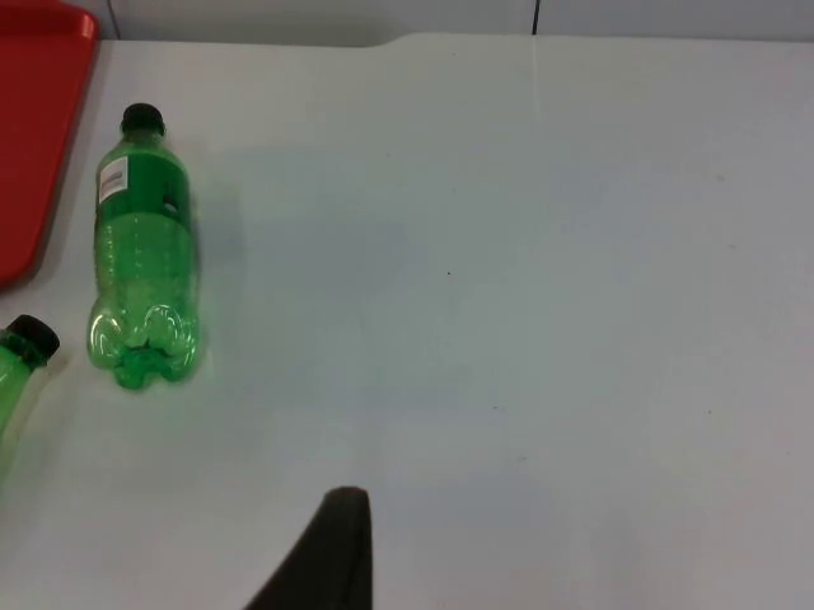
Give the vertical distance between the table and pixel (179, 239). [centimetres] 4.5 centimetres
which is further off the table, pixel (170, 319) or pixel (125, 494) pixel (170, 319)
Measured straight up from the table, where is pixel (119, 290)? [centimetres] 5.2 centimetres
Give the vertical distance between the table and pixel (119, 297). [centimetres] 5.1 centimetres
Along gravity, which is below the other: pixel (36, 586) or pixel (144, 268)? pixel (36, 586)
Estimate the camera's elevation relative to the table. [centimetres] 38.7 centimetres
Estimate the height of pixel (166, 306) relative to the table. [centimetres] 4.8 centimetres
